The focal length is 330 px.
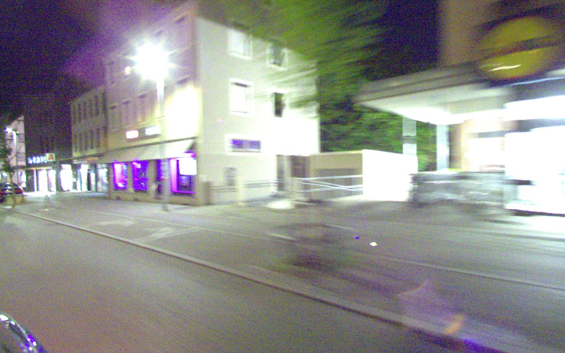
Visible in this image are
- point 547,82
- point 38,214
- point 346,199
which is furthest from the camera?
point 38,214

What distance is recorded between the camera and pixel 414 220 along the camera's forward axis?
28.2ft

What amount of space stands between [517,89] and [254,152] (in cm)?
1163

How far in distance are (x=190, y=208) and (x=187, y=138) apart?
3.18m

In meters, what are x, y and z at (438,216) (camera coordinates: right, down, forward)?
(4.16, 1.04, 8.64)

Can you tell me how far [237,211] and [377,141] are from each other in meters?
14.2

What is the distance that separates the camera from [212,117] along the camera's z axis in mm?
15026

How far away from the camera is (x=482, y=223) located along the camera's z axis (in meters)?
7.48

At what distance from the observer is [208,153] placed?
14842mm

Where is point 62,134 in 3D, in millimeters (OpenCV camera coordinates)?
(-24215, -4492, 36232)

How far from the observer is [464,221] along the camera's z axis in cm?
784

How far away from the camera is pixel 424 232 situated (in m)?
7.01

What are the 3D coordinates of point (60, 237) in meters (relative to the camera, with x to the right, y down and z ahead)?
(-6.11, 1.63, 9.07)

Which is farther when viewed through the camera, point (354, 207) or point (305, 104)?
point (354, 207)

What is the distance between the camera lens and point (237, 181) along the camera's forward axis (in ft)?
52.8

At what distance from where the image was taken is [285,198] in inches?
671

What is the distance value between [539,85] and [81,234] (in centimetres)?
1261

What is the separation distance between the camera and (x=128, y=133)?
19741 mm

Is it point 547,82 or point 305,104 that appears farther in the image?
point 547,82

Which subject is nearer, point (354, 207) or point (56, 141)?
point (354, 207)

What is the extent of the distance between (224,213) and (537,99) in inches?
383

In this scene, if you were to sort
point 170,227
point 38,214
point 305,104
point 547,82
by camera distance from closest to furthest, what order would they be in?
point 305,104, point 547,82, point 170,227, point 38,214

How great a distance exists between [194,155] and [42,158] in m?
33.6
